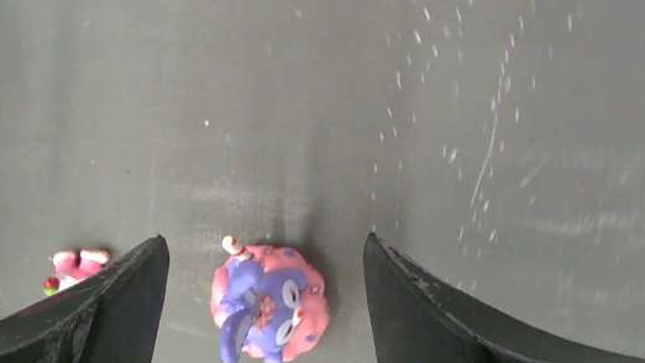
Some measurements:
The distance from the fingertips to the pink toy seen at (262, 283) is 6.3 cm.
